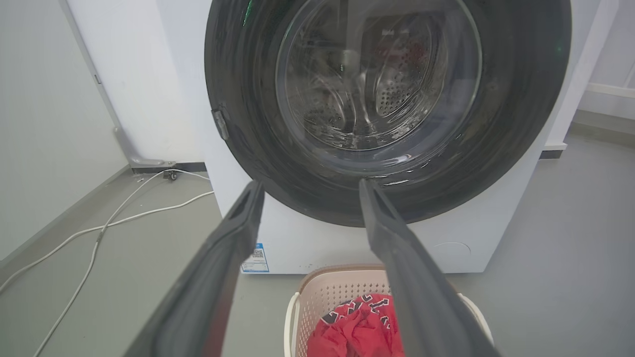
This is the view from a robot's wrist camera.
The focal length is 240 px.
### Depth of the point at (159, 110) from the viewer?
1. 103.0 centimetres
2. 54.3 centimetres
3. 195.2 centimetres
1.

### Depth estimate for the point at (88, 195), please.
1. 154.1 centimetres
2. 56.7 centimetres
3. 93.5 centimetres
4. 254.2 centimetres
3.

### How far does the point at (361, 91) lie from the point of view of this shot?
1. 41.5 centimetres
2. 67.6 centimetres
1.

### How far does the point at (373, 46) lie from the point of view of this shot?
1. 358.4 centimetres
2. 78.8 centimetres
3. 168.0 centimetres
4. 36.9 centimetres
4.

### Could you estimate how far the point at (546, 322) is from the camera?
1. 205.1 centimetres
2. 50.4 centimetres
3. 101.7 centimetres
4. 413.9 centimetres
2.

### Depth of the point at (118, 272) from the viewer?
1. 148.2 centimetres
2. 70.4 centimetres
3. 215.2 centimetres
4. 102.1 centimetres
2.

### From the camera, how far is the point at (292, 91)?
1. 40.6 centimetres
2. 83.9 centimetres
1.

